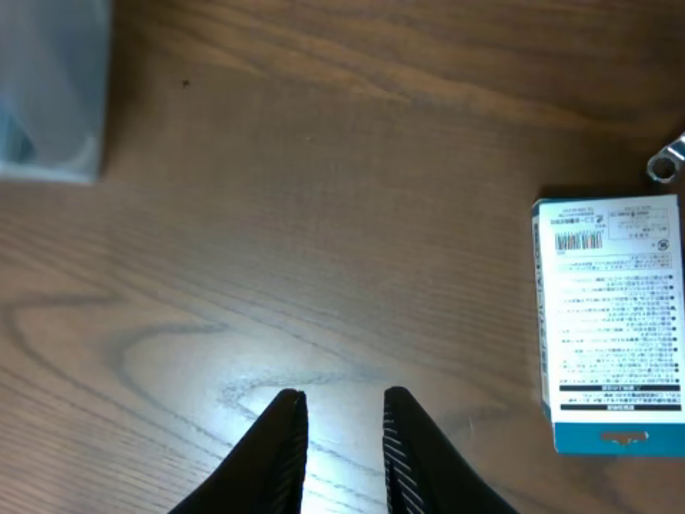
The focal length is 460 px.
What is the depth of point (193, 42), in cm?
33.5
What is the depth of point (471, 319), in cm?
30.0
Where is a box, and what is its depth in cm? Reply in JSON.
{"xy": [608, 256], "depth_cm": 26.7}
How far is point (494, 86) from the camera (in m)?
0.301
